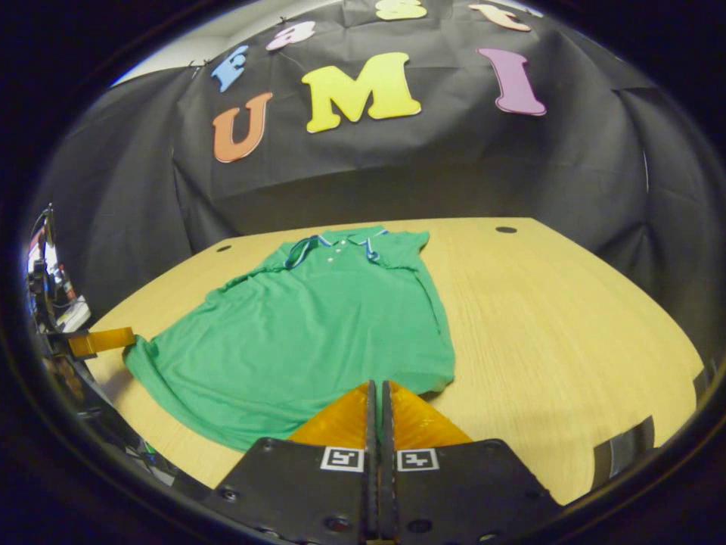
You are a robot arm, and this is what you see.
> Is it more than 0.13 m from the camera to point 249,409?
yes
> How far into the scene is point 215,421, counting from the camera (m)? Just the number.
0.151
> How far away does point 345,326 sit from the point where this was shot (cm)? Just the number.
27.8
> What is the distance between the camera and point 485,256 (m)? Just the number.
0.400
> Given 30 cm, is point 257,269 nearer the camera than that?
no
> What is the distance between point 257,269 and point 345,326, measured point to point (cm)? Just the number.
27.9
